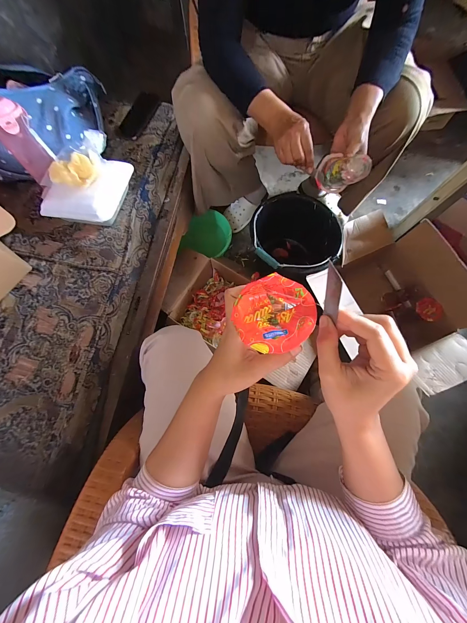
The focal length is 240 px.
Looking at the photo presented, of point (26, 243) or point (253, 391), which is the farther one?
point (26, 243)

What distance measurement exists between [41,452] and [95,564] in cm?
38.8

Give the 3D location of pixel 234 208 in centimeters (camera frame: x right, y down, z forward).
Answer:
(0.6, -40.5, 95.4)

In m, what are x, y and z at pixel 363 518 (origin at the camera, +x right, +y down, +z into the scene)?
(0.136, 0.217, 0.253)

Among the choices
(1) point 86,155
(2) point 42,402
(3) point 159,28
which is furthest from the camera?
(3) point 159,28

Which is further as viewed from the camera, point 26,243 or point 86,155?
point 26,243

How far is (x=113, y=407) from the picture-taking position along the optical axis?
1.742 feet

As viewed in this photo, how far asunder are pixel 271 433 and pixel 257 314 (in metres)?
0.369

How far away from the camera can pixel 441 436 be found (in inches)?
31.60

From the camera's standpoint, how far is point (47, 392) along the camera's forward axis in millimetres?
493

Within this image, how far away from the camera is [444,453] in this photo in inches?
31.32

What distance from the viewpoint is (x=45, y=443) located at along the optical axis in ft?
1.530

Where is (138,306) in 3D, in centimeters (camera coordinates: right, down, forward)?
(-23.3, -1.2, 59.1)

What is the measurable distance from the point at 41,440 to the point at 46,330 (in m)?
0.217

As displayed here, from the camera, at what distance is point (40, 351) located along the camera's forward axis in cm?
50.7

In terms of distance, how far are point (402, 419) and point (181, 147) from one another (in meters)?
0.844

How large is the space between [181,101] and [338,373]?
71.6 centimetres

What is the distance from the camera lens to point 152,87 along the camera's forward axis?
4.407 feet

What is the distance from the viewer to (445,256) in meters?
0.686

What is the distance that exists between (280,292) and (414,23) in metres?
0.710

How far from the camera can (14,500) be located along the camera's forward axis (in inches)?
14.22

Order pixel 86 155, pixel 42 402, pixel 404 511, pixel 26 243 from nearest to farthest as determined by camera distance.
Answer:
pixel 404 511 < pixel 42 402 < pixel 86 155 < pixel 26 243

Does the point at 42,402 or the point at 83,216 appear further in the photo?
the point at 83,216
